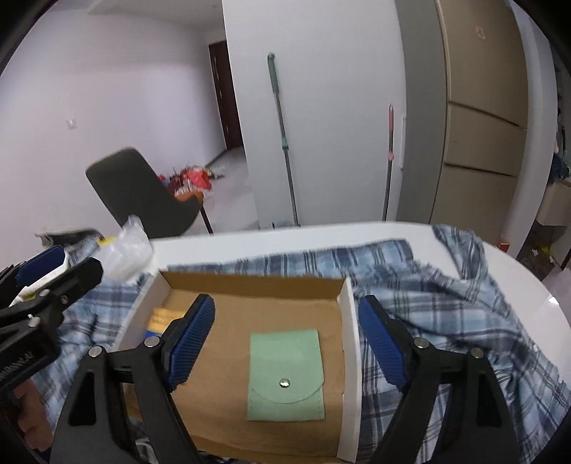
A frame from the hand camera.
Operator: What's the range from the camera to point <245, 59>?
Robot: Depth: 34.7 in.
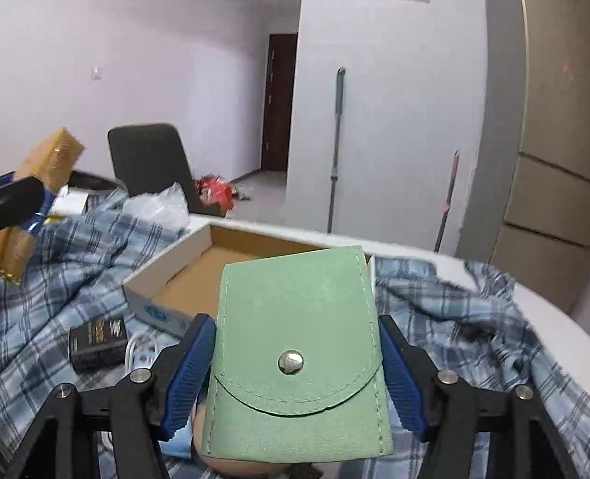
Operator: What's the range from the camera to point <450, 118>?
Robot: Depth: 45.0 in.
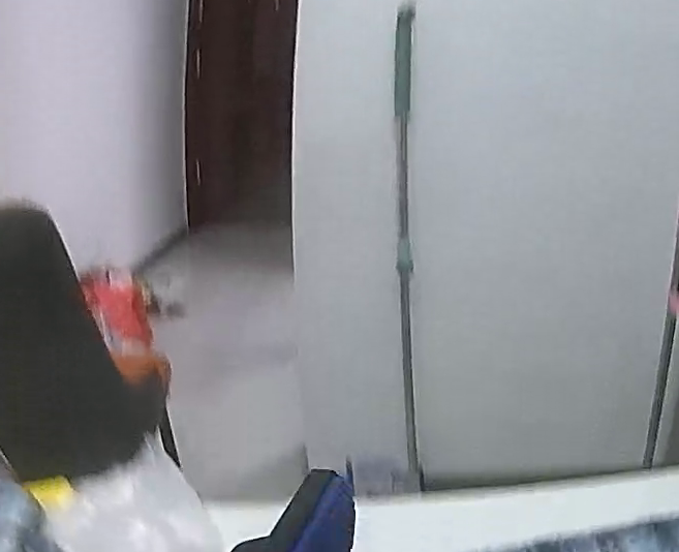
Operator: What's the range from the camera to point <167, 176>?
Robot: Depth: 152.6 in.
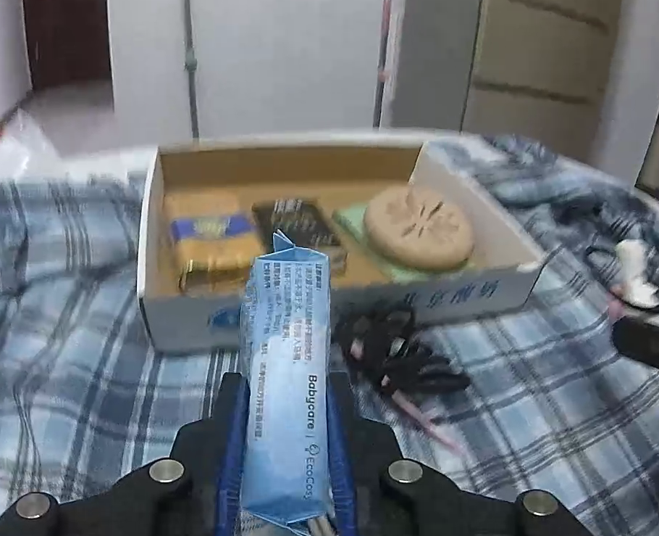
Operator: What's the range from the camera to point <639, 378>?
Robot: Depth: 9.4 in.
